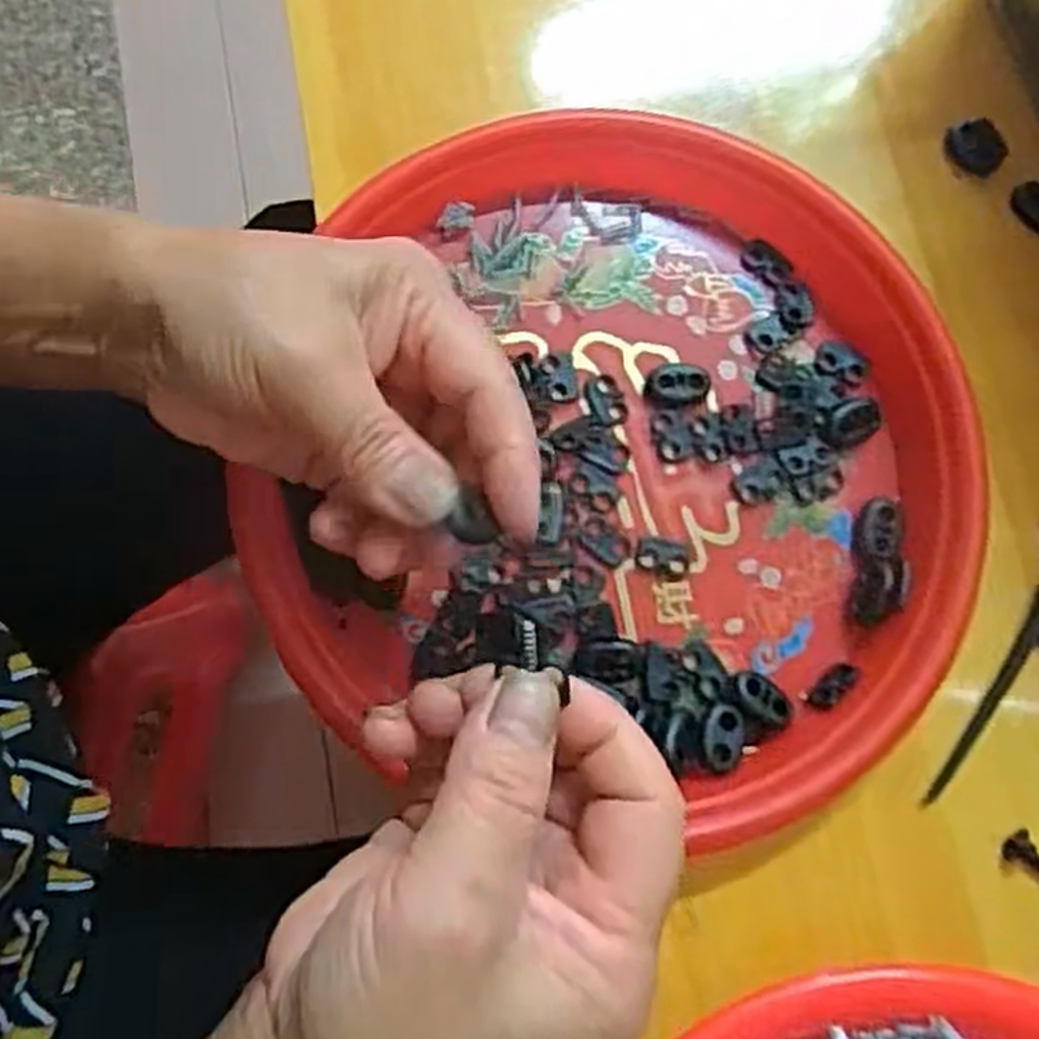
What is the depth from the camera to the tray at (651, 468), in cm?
33.2
